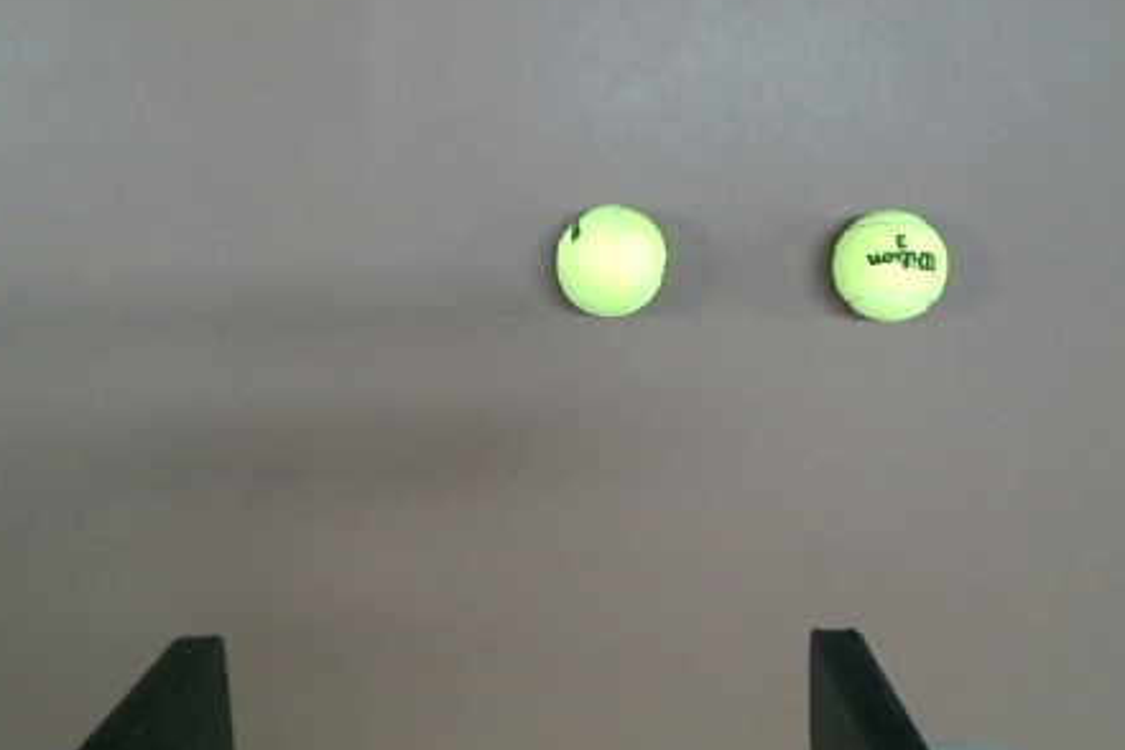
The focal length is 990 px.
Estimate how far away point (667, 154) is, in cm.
63.3
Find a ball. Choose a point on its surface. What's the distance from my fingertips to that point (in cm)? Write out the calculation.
Where the fingertips would meet: at (519, 649), depth ≈ 16.4 cm
Ball: at (610, 248), depth ≈ 57.9 cm
Ahead = object depth − fingertip depth = 57.9 − 16.4 = 41.5 cm
Right of the fingertips ≈ 2.6 cm
Down from the fingertips ≈ -8.4 cm
Total distance = √(ahead² + right² + down²) = √(41.5² + 2.6² + (-8.4)²) = 42.4 cm
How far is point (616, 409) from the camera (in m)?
0.66
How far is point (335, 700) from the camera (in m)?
0.68
